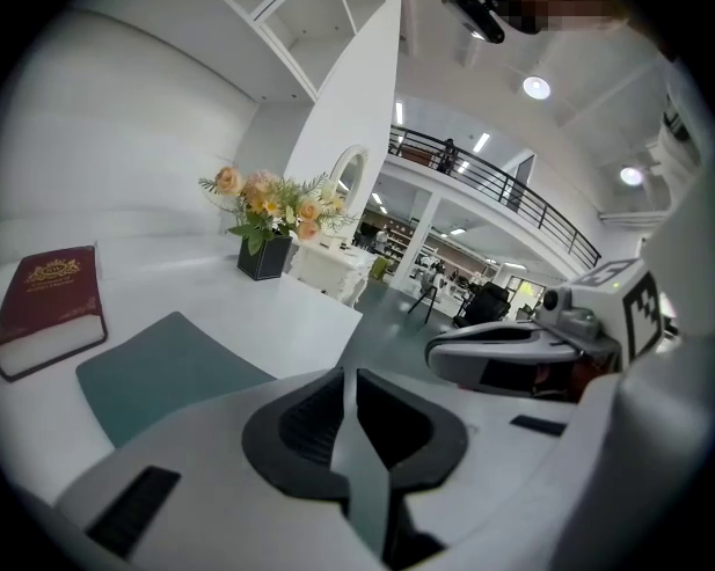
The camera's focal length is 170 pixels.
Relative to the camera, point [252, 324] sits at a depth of 263 mm.
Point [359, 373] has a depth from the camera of 98 mm.
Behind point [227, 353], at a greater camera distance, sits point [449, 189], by 3119 mm.
